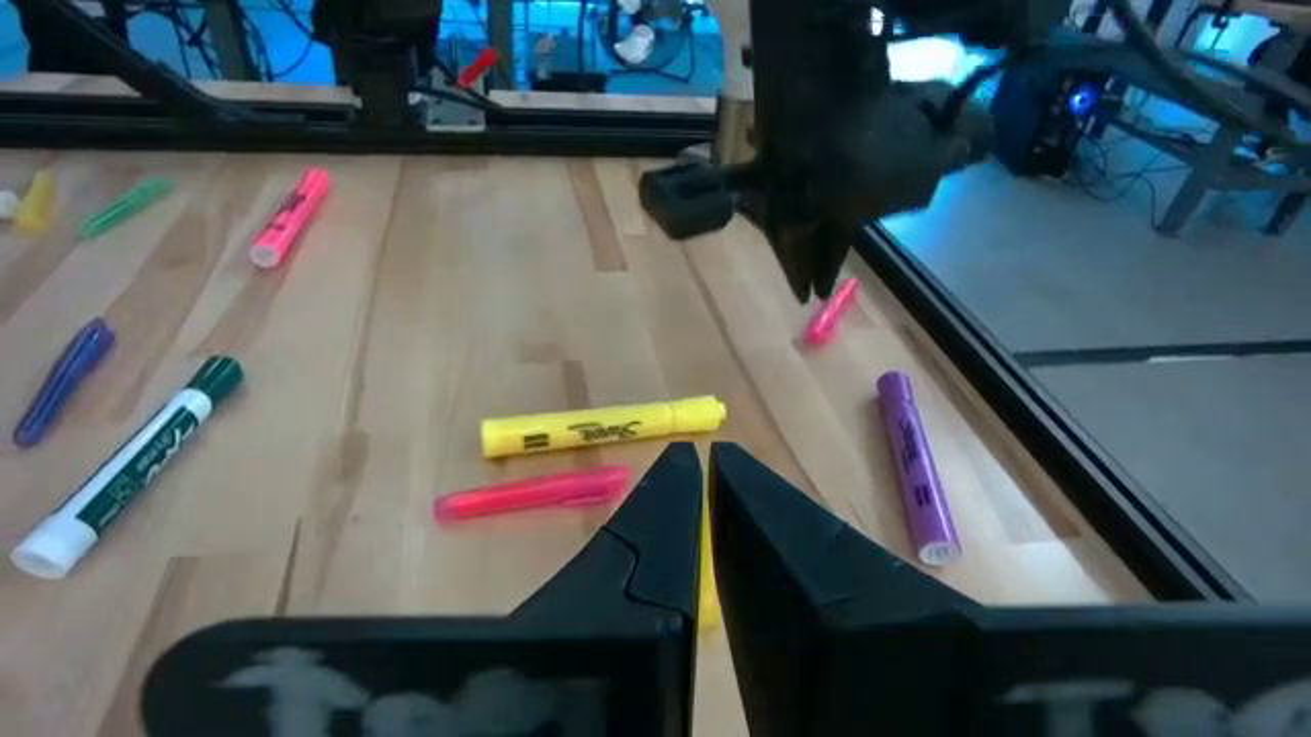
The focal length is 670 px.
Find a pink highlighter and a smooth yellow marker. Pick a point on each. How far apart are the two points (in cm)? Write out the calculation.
Pink highlighter: at (580, 488), depth ≈ 29.7 cm
Smooth yellow marker: at (554, 430), depth ≈ 31.4 cm
Gap in the image plane ≈ 2.8 cm
Depth gap = 31.4 - 29.7 = 1.7 cm
Distance = √(gap in the image plane² + depth gap²) = √(2.8² + 1.7²) = 3.3 cm
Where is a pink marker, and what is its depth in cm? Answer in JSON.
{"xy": [279, 234], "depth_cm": 43.0}
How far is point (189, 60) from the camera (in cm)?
149.0
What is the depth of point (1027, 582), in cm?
28.8
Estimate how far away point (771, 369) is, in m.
0.391
